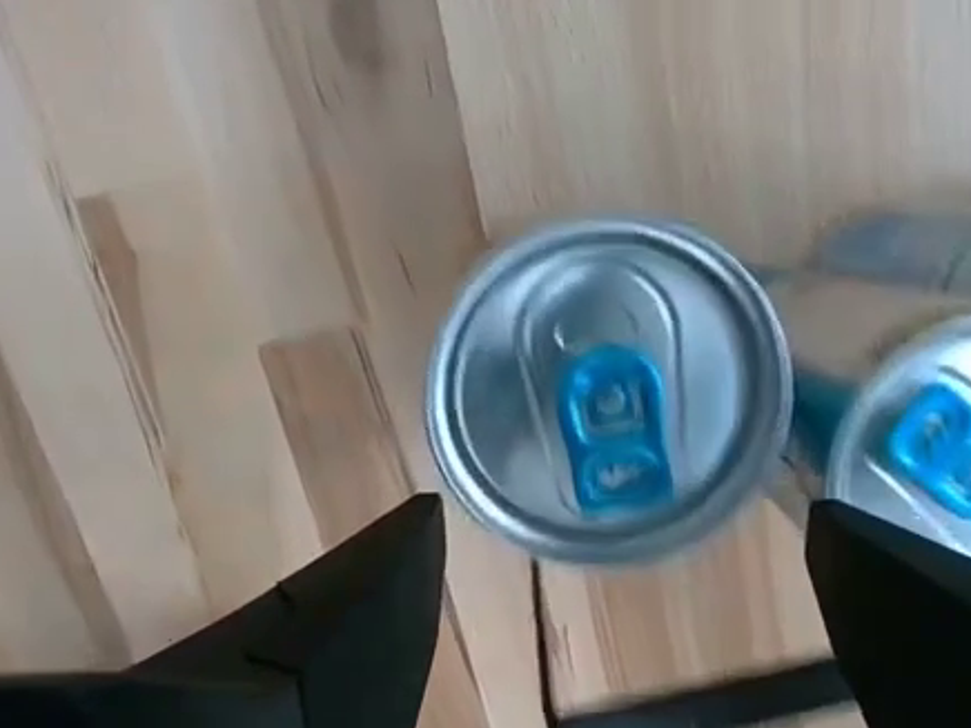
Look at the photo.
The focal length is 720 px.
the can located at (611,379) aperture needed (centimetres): 5
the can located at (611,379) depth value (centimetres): 10
